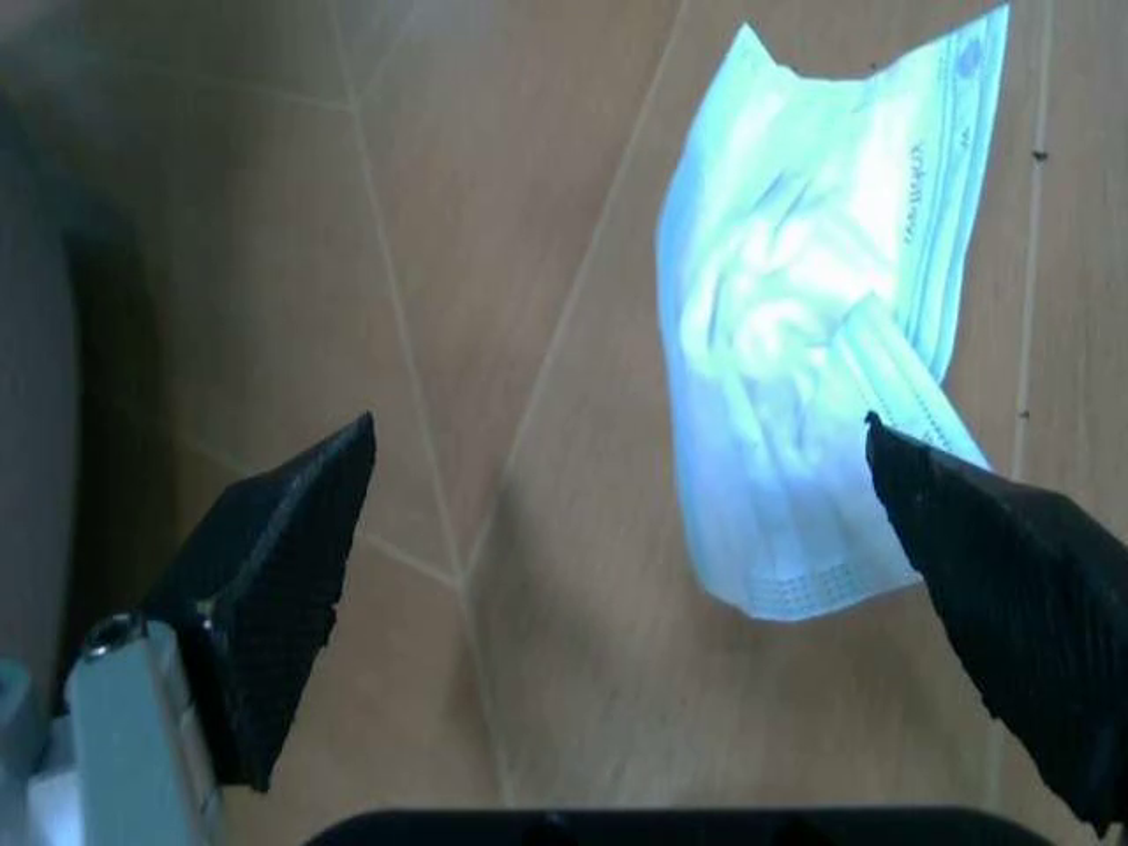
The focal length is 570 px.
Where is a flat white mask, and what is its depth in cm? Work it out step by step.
Pixel: (827, 318)
Opposite edges: (658, 303), (957, 316)
Size in the image = sqrt((957 - 658)^2 + (316 - 303)^2) = 299 px
Actual size: about 9.0 cm
Depth = focal length * actual size / size in the image = 570 * 9.0 / 299 = 17.2 cm
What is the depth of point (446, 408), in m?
0.21
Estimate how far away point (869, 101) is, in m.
0.19
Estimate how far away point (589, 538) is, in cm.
18.3
